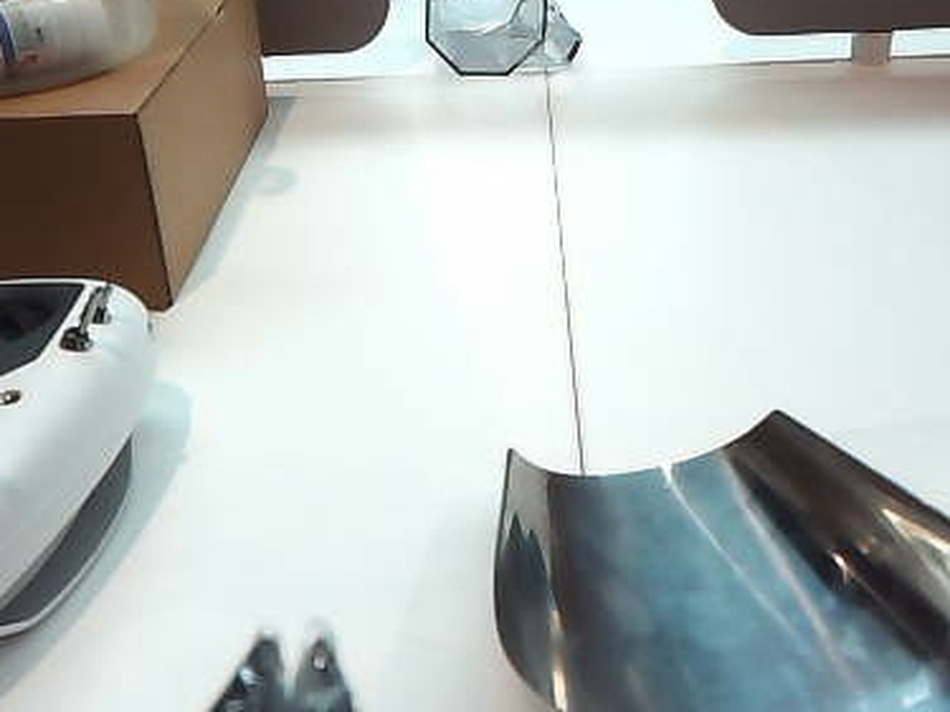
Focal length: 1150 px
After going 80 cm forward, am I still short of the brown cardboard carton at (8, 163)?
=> no
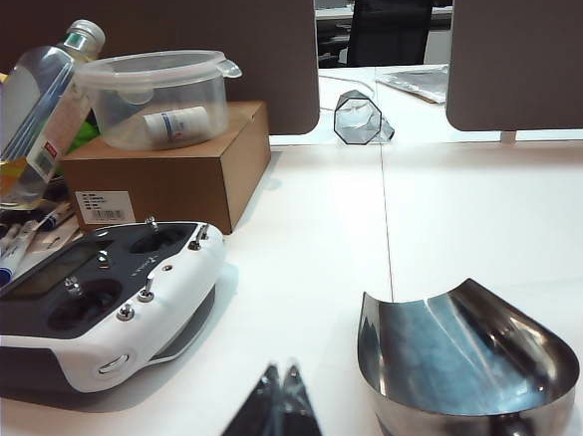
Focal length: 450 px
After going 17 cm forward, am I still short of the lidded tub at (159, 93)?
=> yes
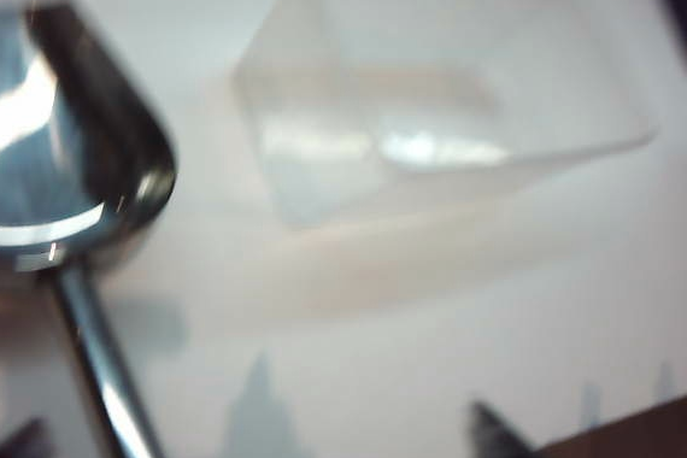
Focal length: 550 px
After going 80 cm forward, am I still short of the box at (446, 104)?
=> no
